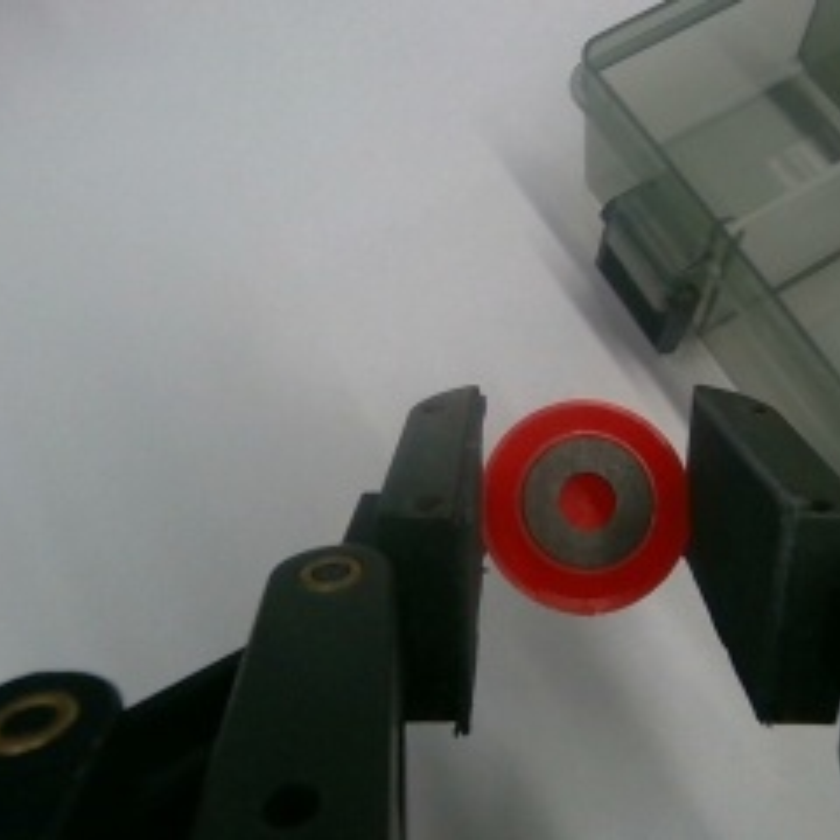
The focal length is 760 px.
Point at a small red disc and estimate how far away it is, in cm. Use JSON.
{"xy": [586, 484], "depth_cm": 9.0}
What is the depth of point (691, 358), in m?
0.168
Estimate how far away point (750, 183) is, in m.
0.180
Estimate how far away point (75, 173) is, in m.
0.195
